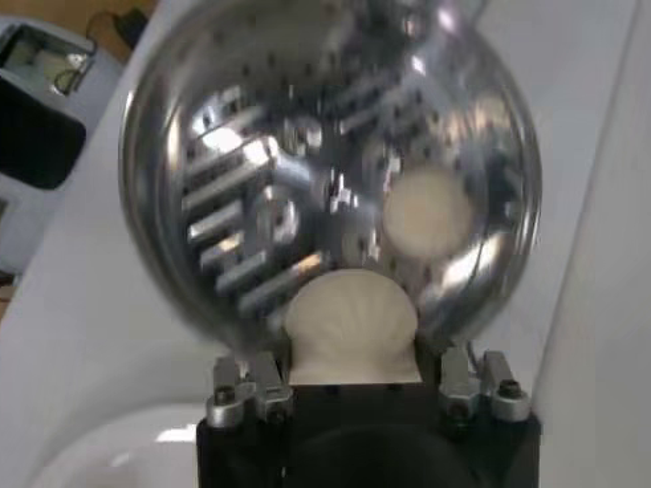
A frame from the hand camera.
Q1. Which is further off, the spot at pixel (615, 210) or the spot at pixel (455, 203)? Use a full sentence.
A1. In this photo, of the spot at pixel (615, 210) and the spot at pixel (455, 203), the more distant one is the spot at pixel (615, 210).

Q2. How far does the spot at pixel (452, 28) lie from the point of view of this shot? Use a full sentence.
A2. From the viewpoint of this photo, the spot at pixel (452, 28) is 33.4 centimetres away.

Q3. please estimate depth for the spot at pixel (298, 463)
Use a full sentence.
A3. The distance from the camera to the spot at pixel (298, 463) is 12.9 centimetres.

